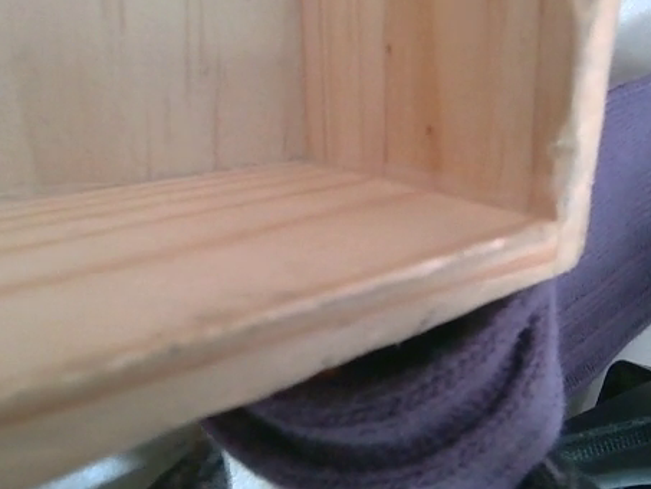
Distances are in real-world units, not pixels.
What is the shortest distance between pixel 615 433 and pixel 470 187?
97 millimetres

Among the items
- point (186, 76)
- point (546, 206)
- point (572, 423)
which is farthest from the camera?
point (572, 423)

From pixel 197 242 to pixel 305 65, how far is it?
1.68 inches

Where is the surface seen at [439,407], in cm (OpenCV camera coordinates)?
(1.3, 1.9, 6.3)

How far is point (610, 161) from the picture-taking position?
0.435 feet

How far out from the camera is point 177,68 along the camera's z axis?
75 mm

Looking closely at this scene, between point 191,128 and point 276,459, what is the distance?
0.045m

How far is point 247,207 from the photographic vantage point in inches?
2.49

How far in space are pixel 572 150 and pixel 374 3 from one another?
32 mm

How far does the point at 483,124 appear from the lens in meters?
0.060

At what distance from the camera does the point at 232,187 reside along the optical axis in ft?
0.238

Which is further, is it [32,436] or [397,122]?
[397,122]

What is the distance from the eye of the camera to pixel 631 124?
5.27 inches

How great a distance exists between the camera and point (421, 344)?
0.064 metres

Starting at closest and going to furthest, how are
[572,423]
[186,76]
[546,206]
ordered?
[546,206] → [186,76] → [572,423]

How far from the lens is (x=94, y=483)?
0.085 meters

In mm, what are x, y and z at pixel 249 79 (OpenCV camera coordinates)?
(-11, -23, 81)

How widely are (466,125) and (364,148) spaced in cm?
1.8

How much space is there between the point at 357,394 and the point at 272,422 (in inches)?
0.45

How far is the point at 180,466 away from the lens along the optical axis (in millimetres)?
79

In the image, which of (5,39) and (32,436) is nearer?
(32,436)

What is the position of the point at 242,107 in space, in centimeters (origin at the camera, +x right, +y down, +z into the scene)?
(-1.2, -2.0, 8.2)

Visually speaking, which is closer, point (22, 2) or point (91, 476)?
point (22, 2)
